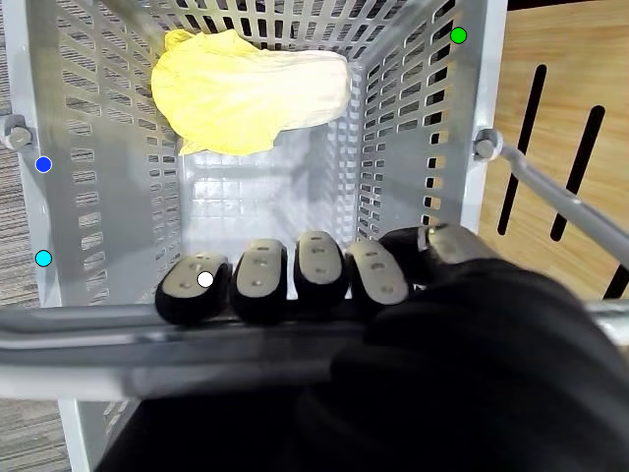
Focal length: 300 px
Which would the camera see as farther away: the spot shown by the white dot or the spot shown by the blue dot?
The spot shown by the blue dot
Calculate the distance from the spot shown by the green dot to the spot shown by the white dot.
Approx. 21.2 centimetres
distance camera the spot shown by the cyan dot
Approx. 14.9 centimetres
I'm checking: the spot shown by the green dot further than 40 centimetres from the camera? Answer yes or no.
No
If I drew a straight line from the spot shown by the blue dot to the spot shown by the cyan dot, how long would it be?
Approx. 4.7 centimetres
